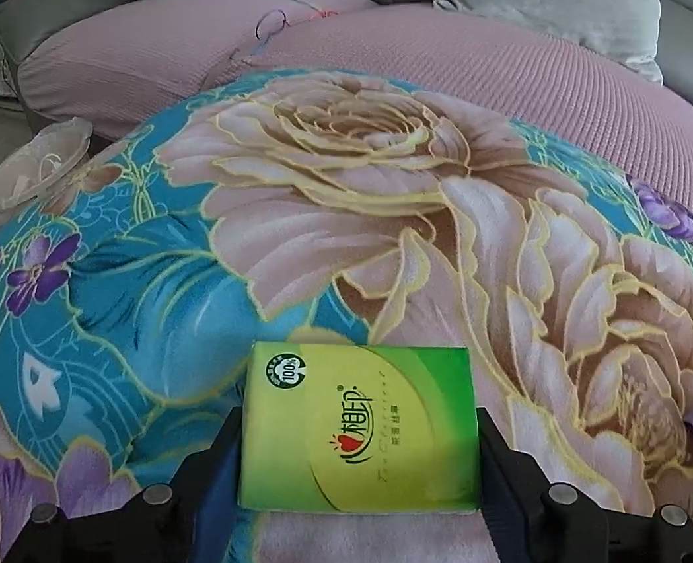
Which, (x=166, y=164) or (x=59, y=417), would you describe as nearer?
(x=59, y=417)

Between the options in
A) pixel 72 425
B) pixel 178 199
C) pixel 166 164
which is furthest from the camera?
pixel 166 164

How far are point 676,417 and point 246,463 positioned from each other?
0.164 meters

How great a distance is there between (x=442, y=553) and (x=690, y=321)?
17.2 centimetres

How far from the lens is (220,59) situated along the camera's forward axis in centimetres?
46.6

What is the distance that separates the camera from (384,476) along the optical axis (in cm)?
9.1

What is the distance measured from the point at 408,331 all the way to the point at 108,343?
0.110 m

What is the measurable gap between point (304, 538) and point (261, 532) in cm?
1.3

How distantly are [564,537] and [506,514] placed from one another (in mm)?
18

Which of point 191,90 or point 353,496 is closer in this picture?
point 353,496

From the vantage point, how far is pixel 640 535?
0.182 ft

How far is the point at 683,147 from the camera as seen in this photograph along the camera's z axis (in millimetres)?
304

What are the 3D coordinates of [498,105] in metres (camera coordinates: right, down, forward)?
(0.125, -0.150, 0.301)

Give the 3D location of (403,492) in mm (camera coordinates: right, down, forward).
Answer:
(14, 52, 89)

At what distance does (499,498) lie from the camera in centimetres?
7.9

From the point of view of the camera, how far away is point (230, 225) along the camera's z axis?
16.5 cm

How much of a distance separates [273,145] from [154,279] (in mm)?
104

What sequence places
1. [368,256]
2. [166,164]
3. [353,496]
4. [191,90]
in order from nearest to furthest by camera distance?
[353,496] → [368,256] → [166,164] → [191,90]

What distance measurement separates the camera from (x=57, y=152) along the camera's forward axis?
59.9 centimetres

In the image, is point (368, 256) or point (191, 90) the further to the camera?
point (191, 90)

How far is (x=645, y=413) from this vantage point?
121 millimetres

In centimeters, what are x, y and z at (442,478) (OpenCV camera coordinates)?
(2.4, 4.9, 9.1)

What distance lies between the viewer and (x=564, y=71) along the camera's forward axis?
0.380 metres
